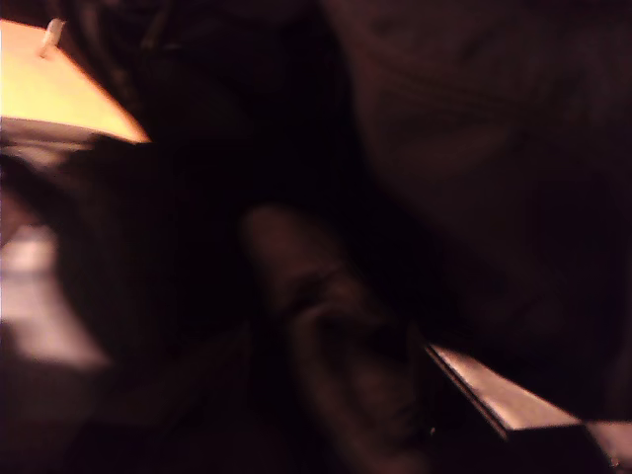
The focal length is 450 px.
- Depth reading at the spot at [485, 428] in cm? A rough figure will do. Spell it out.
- eight centimetres
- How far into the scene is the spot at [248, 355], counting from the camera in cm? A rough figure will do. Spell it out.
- twelve centimetres
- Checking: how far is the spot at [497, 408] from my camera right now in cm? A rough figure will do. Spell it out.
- eight centimetres
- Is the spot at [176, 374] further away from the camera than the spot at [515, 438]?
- yes
